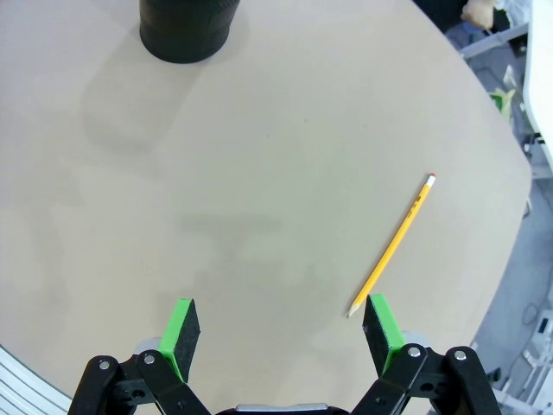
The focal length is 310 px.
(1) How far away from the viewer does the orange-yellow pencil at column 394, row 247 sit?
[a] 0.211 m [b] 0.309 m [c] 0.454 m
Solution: b
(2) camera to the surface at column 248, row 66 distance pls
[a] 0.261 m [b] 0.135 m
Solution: a
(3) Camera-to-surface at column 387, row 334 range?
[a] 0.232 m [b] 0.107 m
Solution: b
